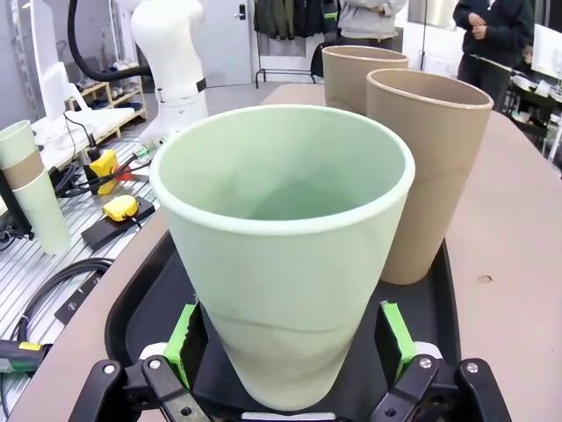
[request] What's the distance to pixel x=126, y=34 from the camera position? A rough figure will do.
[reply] 3.0m.
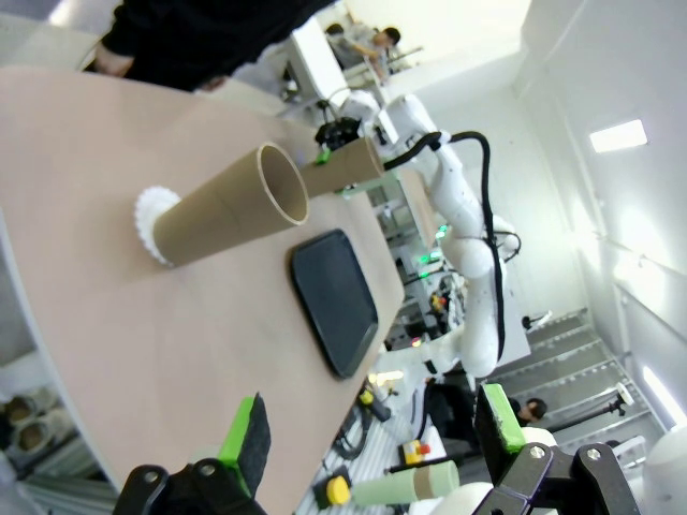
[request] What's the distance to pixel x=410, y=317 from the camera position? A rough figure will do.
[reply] 2.9m.
